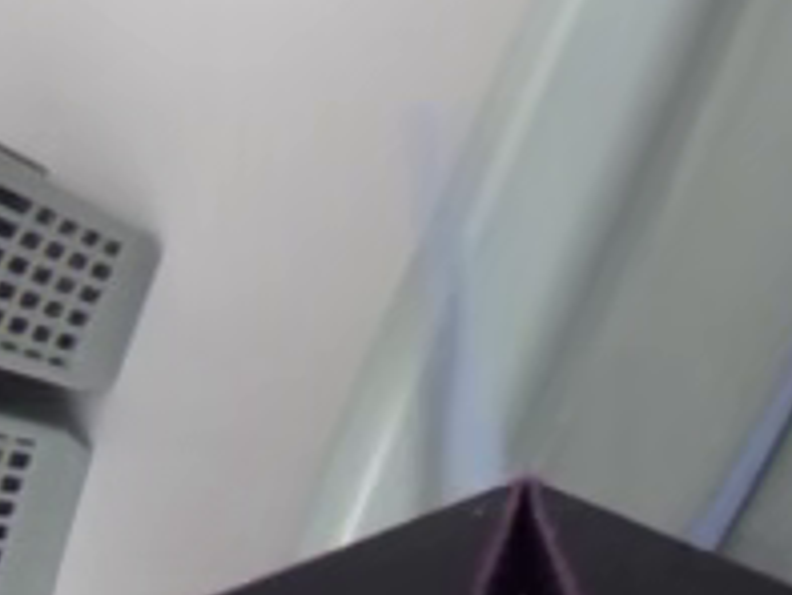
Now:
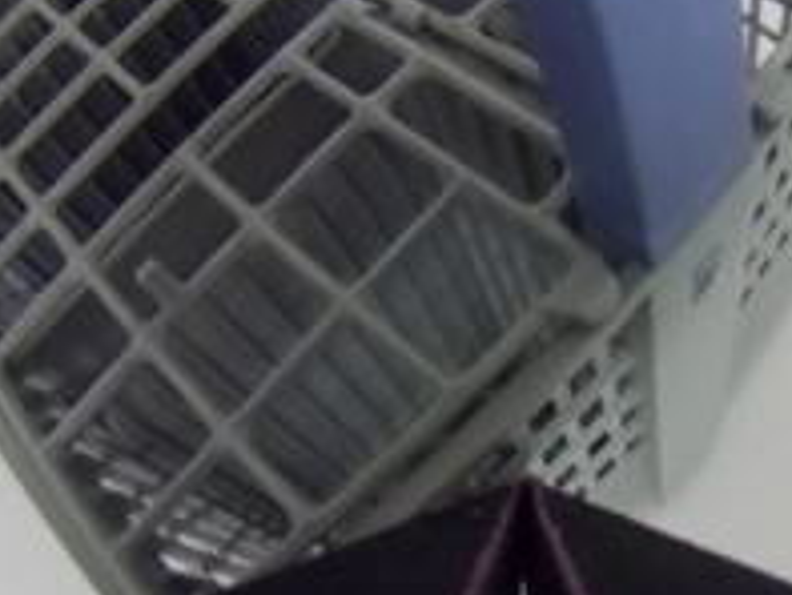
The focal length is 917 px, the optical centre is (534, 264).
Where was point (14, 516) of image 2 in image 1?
out of view
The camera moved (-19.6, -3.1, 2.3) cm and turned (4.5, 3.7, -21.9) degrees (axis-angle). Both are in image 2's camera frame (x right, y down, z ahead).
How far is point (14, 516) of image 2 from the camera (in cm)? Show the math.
Match in image 1: out of view, so can't triangulate
Depth ≈ 22.0 cm
